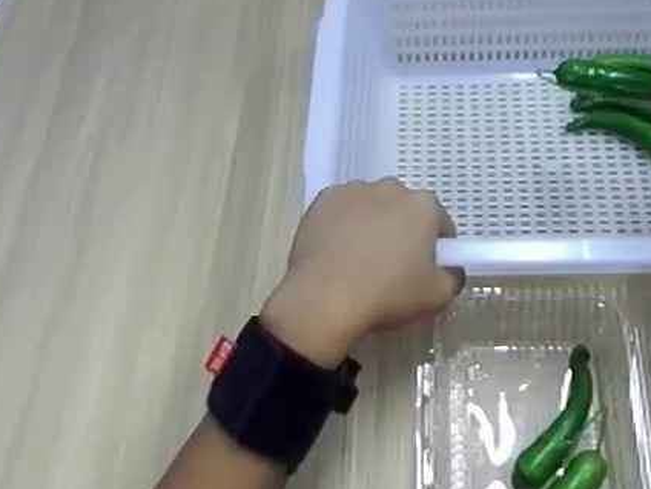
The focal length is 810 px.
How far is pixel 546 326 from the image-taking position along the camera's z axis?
569 millimetres

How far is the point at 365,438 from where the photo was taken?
556 mm

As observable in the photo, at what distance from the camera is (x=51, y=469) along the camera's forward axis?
578 mm

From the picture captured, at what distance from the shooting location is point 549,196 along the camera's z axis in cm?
61.5

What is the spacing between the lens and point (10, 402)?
60.5 centimetres

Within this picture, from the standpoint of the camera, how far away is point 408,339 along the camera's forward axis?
0.58 m

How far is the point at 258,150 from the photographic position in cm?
68.3
